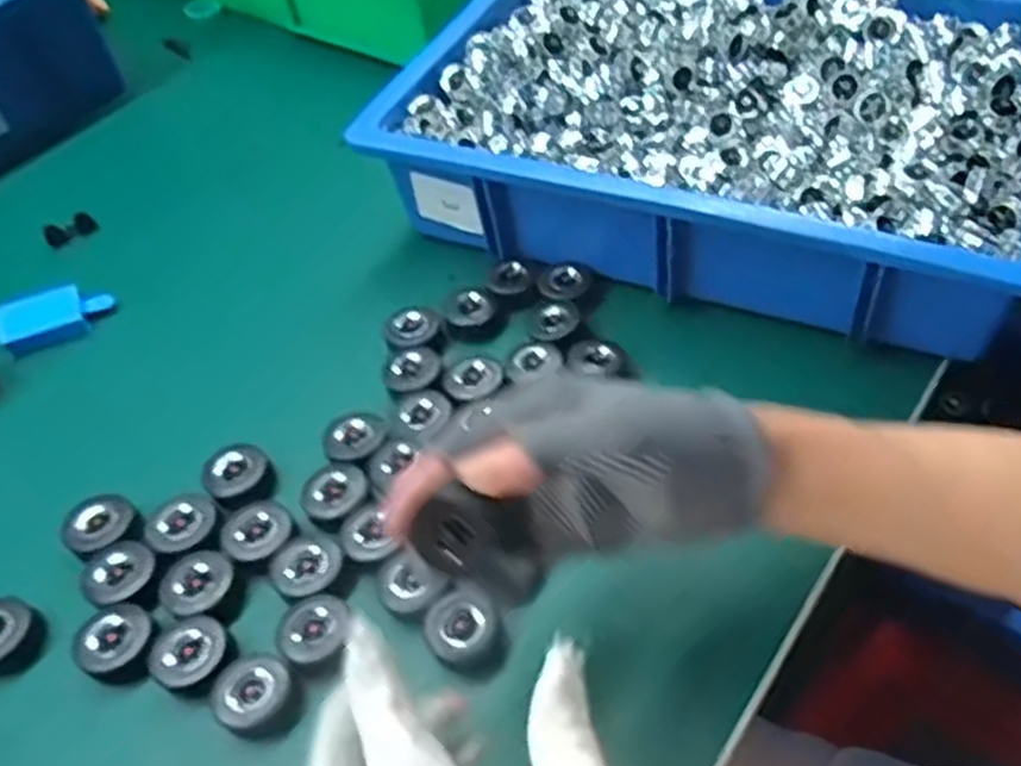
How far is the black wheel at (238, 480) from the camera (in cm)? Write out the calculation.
Opposite edges: (203, 488), (271, 460)
Real size ≈ 4.3 cm
Apparent size = √((271 - 203)² + (488 - 460)²) = 74 px
Focal length ≈ 830 px
Depth = focal length · real size / apparent size = 830 · 4.3 / 74 = 48.2 cm
